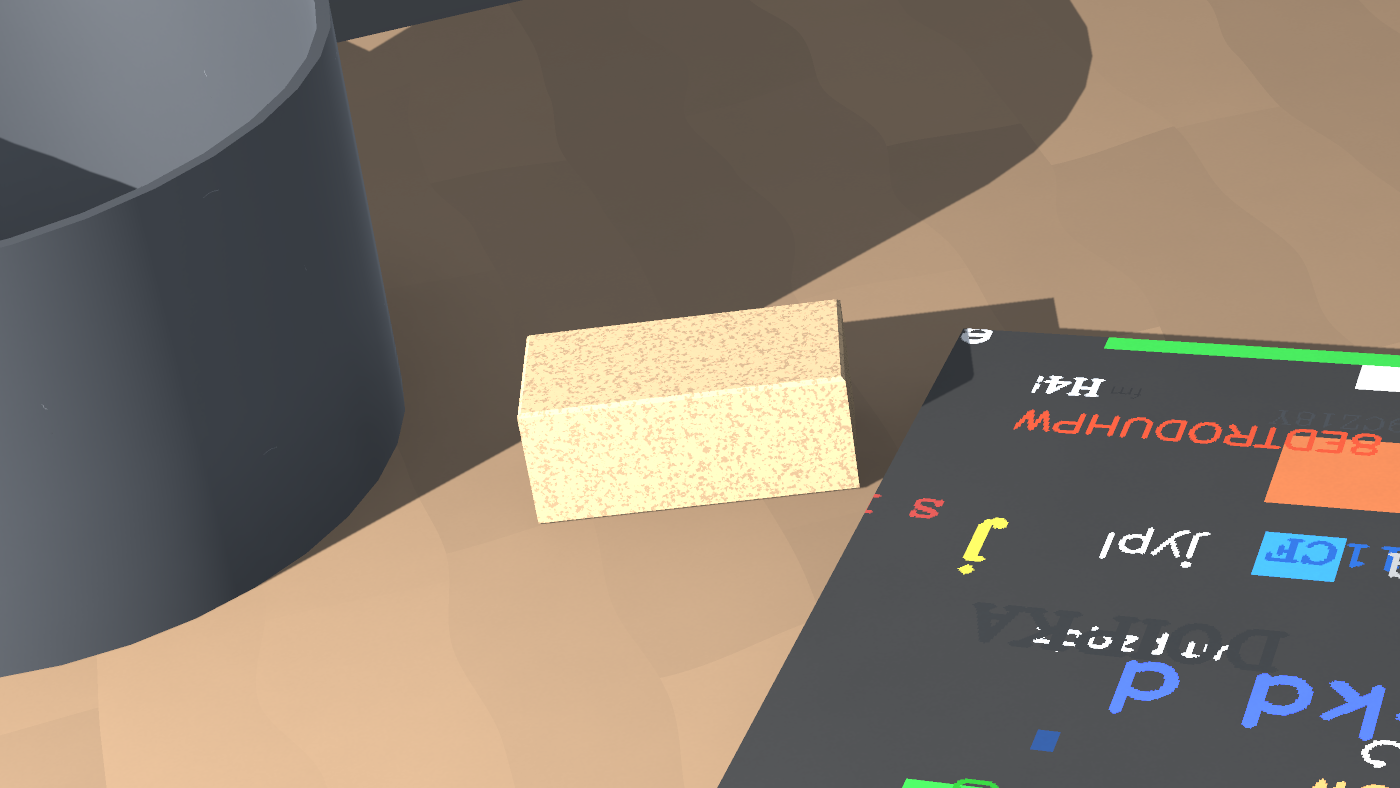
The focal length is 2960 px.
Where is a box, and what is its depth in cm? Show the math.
Position in the image: (688, 412)
Endpoints: (520, 432), (852, 393)
Size in the image = sqrt((852 - 520)^2 + (432 - 393)^2) = 334 px
True size ≈ 6.9 cm
Distance = focal length * true size / size in the image = 2960 * 6.9 / 334 = 61.1 cm
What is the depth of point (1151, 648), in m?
0.537
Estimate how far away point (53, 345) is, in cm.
56.7
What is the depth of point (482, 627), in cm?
59.3
